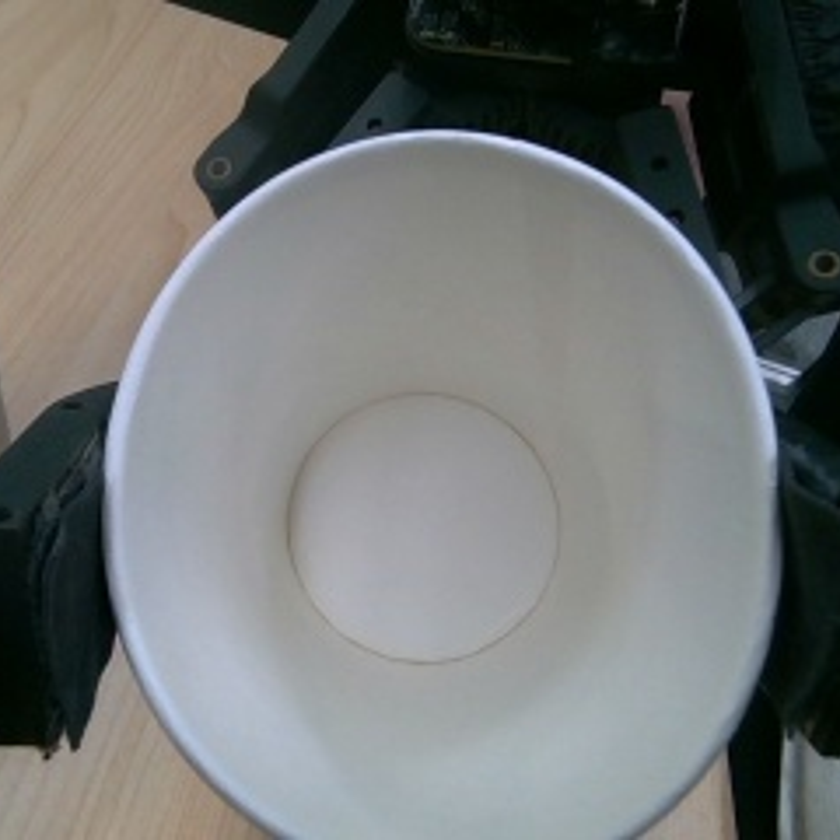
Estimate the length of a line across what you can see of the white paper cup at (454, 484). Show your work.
Actual size: about 7.2 cm
Endpoints: (106, 484), (771, 484)
Size in the image = 771 - 106 = 665 px
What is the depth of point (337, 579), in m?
0.132
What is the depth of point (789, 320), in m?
0.130
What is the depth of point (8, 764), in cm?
20.2
